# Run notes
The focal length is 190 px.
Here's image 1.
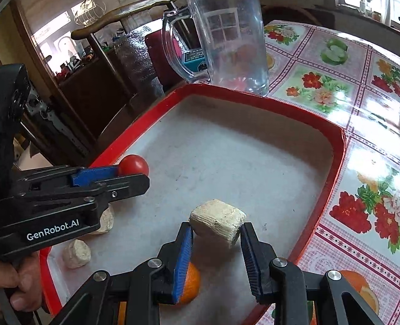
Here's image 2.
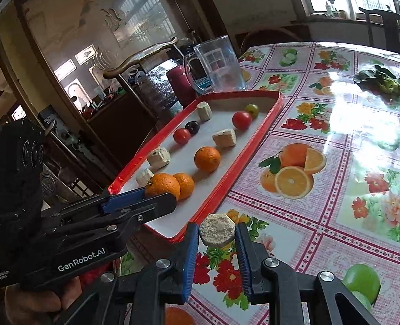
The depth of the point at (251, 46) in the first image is 177 mm.
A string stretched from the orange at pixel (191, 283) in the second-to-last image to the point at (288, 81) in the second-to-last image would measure 280 mm.
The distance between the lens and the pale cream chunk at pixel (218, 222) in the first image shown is 107 mm.
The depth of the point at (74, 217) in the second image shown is 140 mm.
